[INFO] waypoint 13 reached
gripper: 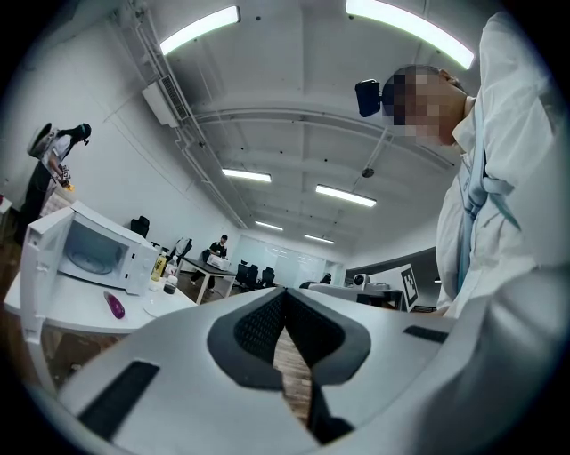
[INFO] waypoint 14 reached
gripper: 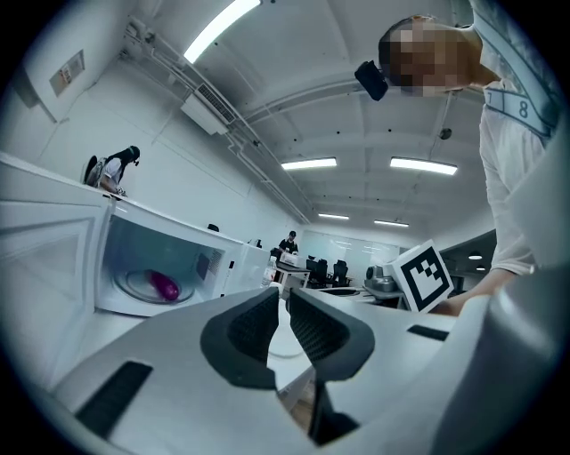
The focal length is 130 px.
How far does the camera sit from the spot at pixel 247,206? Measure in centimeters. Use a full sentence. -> Judging by eye, the spot at pixel 247,206 is 374 cm from the camera.
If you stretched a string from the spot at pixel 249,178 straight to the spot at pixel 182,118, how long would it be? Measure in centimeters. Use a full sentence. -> The estimated distance from the spot at pixel 182,118 to the spot at pixel 249,178 is 223 cm.
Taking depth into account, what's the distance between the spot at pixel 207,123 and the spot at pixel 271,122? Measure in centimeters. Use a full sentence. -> Going straight from the spot at pixel 207,123 to the spot at pixel 271,122 covers 137 cm.
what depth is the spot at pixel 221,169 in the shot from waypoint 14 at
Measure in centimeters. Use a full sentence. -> The camera sees the spot at pixel 221,169 in the shot from waypoint 14 at a depth of 287 cm.
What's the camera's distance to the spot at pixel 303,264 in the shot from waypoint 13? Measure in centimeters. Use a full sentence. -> The estimated depth of the spot at pixel 303,264 in the shot from waypoint 13 from the camera is 568 cm.
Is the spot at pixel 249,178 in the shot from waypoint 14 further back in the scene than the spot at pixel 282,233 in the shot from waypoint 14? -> no
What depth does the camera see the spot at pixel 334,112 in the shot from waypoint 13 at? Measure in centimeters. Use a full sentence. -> The picture puts the spot at pixel 334,112 in the shot from waypoint 13 at a depth of 163 cm.
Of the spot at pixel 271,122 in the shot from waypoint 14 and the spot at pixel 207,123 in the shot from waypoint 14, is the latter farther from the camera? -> no
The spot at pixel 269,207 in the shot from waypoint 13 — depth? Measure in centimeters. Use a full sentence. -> Along the camera's viewing axis, the spot at pixel 269,207 in the shot from waypoint 13 is 597 cm out.
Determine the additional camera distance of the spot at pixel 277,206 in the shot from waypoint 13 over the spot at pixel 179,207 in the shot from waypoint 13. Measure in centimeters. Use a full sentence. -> From the camera, the spot at pixel 277,206 in the shot from waypoint 13 is more distant than the spot at pixel 179,207 in the shot from waypoint 13 by 255 cm.
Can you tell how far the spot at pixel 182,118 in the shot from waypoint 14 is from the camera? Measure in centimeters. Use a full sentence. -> The spot at pixel 182,118 in the shot from waypoint 14 sits 181 cm from the camera.
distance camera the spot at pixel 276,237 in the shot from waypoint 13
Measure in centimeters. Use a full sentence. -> Seen from the camera, the spot at pixel 276,237 in the shot from waypoint 13 lies at a depth of 609 cm.
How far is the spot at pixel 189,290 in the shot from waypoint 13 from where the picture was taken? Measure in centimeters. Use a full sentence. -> The depth of the spot at pixel 189,290 in the shot from waypoint 13 is 256 cm.
